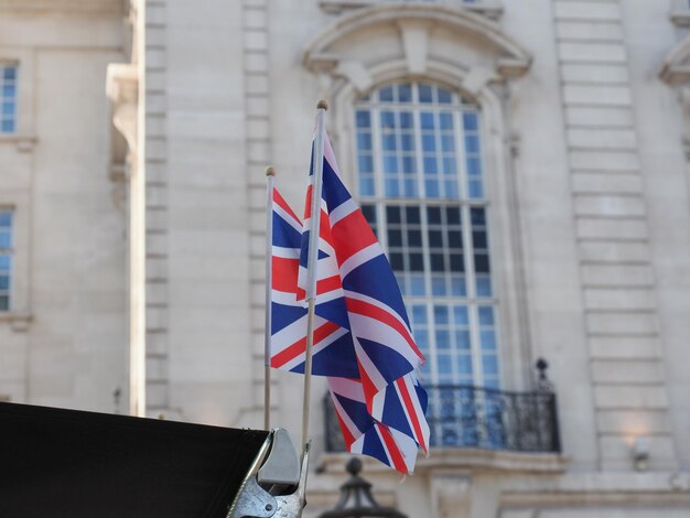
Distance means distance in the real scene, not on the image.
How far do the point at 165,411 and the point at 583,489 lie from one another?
536 cm

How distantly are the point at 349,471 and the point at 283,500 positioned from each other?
1494cm

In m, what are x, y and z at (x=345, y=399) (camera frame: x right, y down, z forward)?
(0.00, 0.82, 15.19)

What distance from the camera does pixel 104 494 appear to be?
374 inches

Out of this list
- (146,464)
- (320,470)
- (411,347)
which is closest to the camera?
(146,464)

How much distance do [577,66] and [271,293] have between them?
70.5ft

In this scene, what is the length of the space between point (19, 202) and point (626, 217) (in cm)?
957

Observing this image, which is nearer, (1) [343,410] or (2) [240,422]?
(1) [343,410]

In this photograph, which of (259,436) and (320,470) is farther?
(320,470)

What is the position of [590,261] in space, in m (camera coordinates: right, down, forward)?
(3.25, 0.04, 34.39)

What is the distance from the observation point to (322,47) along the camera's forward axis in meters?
34.6

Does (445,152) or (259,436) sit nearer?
(259,436)

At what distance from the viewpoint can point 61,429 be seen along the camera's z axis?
9.25m

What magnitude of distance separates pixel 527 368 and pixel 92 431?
24577 millimetres

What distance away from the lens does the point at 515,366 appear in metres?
33.6

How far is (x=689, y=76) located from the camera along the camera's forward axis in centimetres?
3600

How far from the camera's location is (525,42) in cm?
3602

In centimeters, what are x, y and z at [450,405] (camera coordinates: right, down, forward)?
(133, 185, 3284)

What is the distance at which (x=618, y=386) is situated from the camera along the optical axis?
33.6m

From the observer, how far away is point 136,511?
9595mm

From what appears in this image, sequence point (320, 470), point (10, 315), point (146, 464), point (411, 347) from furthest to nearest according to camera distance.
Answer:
point (10, 315) → point (320, 470) → point (411, 347) → point (146, 464)

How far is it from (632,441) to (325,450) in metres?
4.13

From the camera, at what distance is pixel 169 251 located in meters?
32.8
